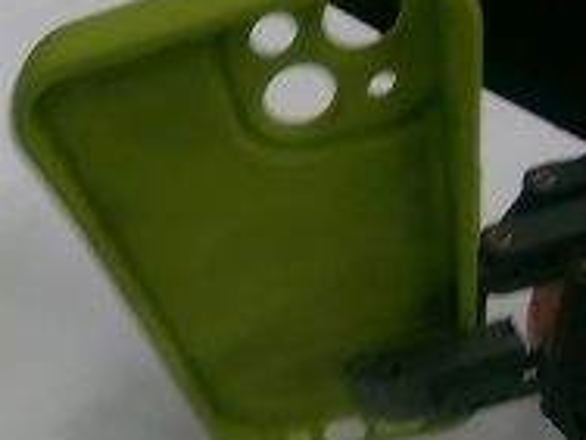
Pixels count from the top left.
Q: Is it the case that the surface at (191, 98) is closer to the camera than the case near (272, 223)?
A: Yes.
